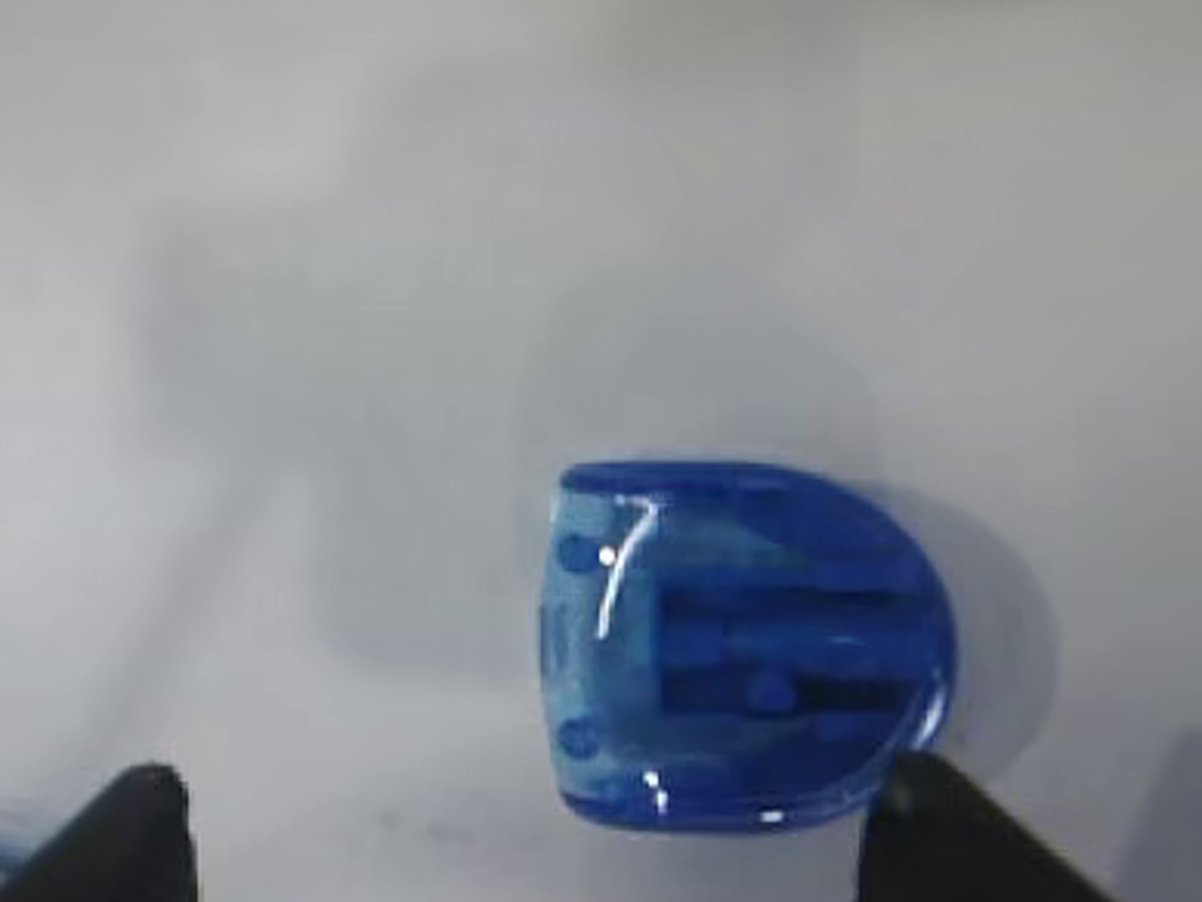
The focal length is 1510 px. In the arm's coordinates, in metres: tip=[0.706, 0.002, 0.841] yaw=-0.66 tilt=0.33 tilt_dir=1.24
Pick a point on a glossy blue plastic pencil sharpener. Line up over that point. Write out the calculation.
Glossy blue plastic pencil sharpener: at (749, 637)
Where the gripper would land: (545, 700)
Offset right in the picture ≈ 0.020 m
Offset up in the picture ≈ 0.007 m
Picture right, in the arm's axes = (cos(yaw), sin(yaw)) = (cos(-0.66), sin(-0.66)) = (0.790, -0.613)
Picture up, in the arm's axes = (-sin(yaw), cos(yaw)) = (0.613, 0.790)
Move = offset right × picture right + offset up × picture up = 0.020 × (0.790, -0.613) + 0.007 × (0.613, 0.790) = (0.020, -0.007) m
Target = tip + move = (0.706, 0.002) + (0.020, -0.007) = (0.726, -0.005) m
Length of the move = √(0.020² + (-0.007)²) = 0.021 m
Lined up before moving (within 0.02 m)? 0.021 ≥ 0.02, so no
